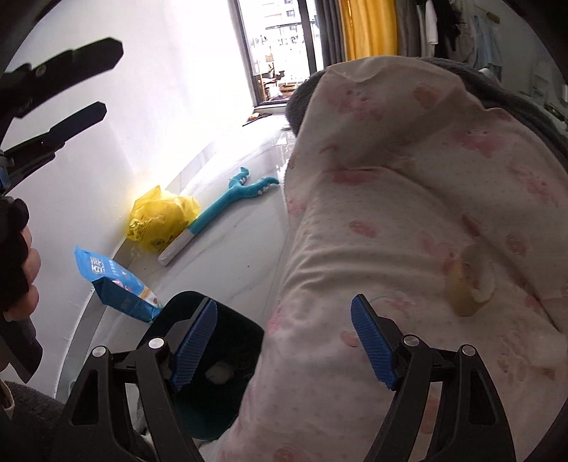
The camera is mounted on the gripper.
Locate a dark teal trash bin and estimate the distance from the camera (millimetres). (227, 369), 490 mm
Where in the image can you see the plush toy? Not in frame
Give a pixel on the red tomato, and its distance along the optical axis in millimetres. Not visible
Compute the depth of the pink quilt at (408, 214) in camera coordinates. Approximately 199 mm
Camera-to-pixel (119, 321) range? Approximately 644 mm
